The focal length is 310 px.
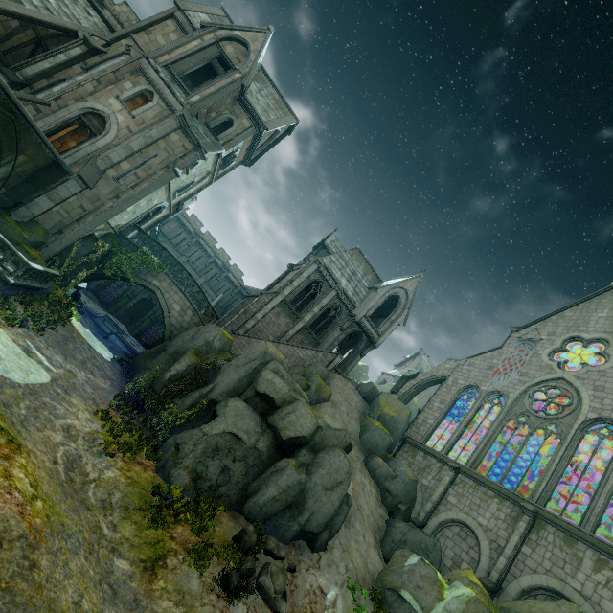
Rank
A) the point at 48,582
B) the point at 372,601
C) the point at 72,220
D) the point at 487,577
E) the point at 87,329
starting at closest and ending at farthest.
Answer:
the point at 48,582
the point at 372,601
the point at 487,577
the point at 72,220
the point at 87,329

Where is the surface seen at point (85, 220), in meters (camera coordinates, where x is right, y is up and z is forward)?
(-12.73, 4.94, 17.67)

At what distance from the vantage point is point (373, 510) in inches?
704

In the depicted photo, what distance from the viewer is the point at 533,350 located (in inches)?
997

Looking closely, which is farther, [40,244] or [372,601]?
[40,244]

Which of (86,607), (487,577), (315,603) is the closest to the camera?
(86,607)

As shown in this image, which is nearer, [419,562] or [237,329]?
[419,562]

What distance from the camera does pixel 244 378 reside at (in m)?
18.0

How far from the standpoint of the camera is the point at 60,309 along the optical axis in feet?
58.5

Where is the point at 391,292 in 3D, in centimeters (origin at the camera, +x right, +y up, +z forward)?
(920, 151, 3325)

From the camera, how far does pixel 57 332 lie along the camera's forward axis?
53.0 feet

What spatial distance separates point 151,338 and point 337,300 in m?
30.0

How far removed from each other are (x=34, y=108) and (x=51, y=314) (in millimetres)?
11180

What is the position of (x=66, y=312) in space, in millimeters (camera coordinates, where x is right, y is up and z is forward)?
(-14225, -369, 18172)

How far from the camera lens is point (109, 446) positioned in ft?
38.4

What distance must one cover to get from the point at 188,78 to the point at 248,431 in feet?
97.3

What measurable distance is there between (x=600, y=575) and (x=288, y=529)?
1388 centimetres

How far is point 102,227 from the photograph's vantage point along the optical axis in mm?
19188

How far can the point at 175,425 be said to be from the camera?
17.1 metres

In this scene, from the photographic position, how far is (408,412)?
26328 mm

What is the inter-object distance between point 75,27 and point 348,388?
3112 cm

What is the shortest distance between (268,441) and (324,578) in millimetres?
5657

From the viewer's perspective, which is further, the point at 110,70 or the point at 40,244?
the point at 110,70
